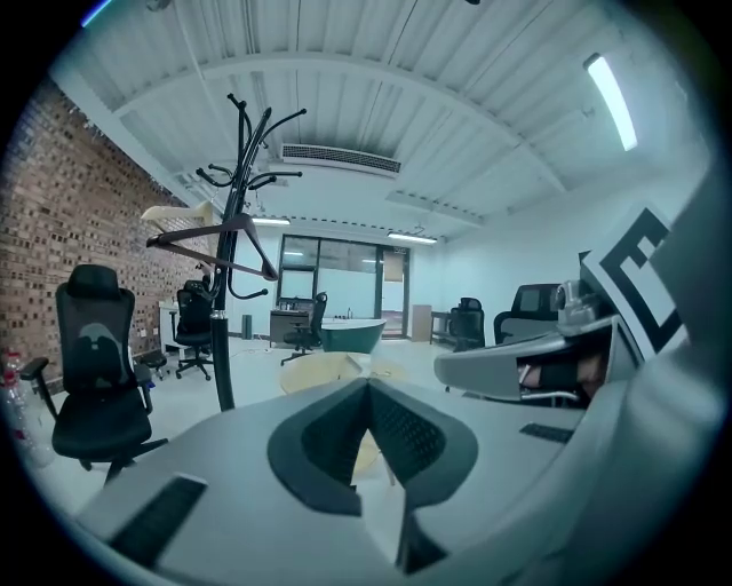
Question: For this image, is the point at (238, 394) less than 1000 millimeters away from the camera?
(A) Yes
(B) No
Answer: (B) No

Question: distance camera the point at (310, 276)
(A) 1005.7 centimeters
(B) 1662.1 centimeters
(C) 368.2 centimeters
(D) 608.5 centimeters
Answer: (D) 608.5 centimeters

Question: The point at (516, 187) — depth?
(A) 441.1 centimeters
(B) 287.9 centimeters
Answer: (B) 287.9 centimeters

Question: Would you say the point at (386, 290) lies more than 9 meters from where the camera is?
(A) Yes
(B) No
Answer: (B) No

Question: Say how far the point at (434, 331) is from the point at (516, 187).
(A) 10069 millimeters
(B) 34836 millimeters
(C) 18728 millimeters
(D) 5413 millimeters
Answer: (D) 5413 millimeters

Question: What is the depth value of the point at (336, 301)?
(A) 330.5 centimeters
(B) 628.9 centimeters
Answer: (B) 628.9 centimeters

